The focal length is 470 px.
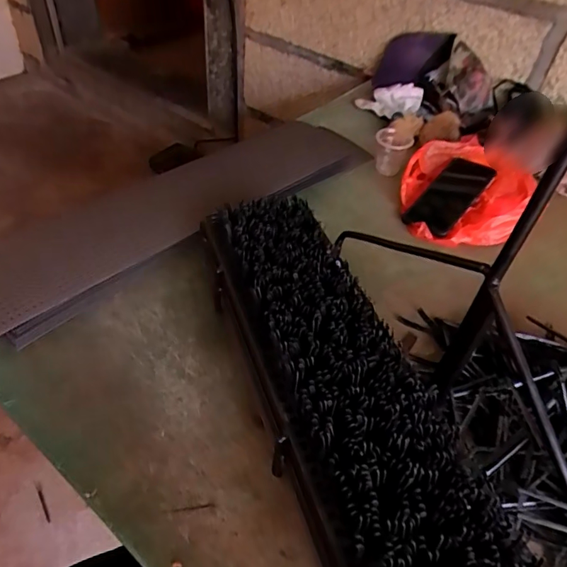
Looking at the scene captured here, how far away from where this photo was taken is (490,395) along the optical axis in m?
0.516

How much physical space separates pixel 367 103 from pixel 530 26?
0.371 meters

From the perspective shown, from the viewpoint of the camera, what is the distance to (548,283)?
0.687 m

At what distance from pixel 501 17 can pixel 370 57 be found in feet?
1.258

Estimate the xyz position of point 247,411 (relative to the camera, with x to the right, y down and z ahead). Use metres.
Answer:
(-0.039, 0.138, 0.508)

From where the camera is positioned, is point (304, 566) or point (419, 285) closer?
point (304, 566)

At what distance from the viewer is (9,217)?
1.499m

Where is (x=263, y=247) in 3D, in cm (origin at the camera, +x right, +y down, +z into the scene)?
(-2.3, -4.0, 52.8)

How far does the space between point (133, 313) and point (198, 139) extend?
1443 mm

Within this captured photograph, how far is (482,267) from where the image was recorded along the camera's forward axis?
34.9 centimetres

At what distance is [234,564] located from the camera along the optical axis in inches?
15.84

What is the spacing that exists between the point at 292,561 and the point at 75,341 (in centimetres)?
33.5

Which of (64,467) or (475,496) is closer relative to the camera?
(475,496)

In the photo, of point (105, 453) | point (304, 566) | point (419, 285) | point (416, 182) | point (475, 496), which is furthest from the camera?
point (416, 182)

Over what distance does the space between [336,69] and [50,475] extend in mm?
1319

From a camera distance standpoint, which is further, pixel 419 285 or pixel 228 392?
pixel 419 285

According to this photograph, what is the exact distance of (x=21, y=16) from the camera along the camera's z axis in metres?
1.696

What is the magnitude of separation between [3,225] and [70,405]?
126.2 centimetres

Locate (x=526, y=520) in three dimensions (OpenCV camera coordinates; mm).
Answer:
(225, 220, 438)

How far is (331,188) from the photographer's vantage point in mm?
821

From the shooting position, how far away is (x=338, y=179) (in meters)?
0.846

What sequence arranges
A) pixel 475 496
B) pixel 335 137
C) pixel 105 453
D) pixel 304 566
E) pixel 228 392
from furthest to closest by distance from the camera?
pixel 335 137 → pixel 228 392 → pixel 105 453 → pixel 304 566 → pixel 475 496

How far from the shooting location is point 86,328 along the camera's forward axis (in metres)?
0.563
